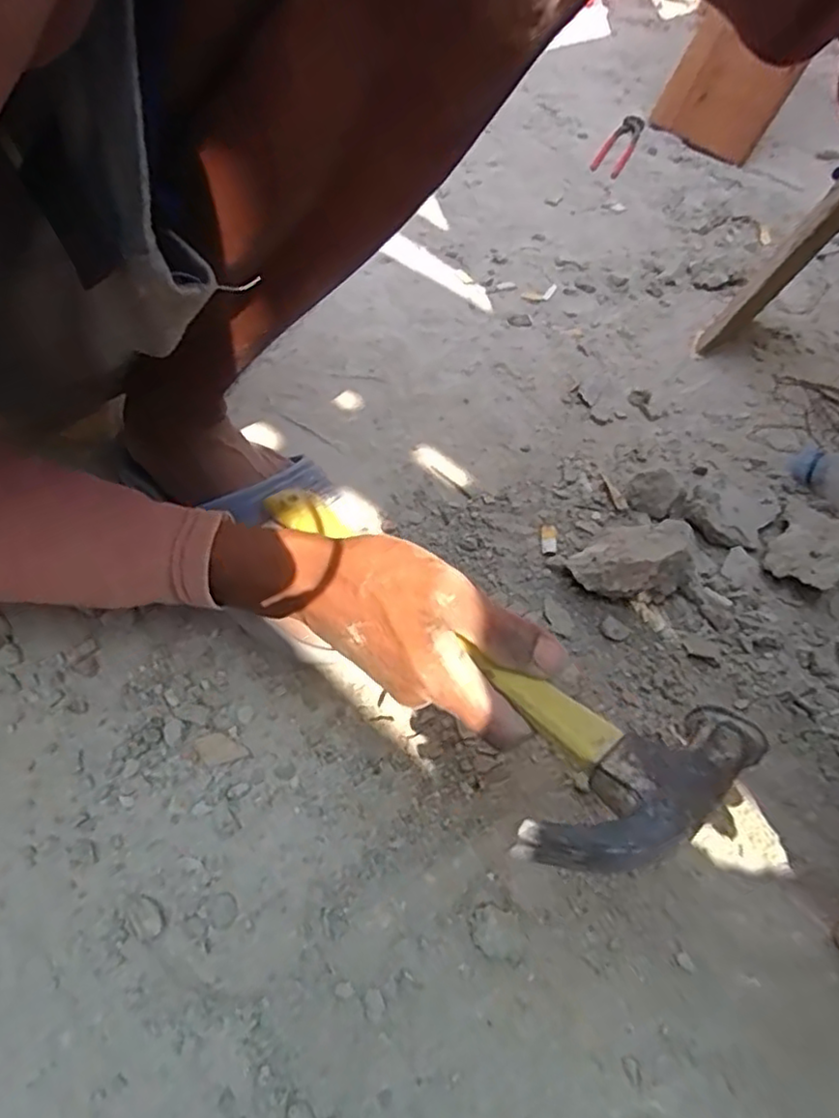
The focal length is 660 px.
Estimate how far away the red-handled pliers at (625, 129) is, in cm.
104.9
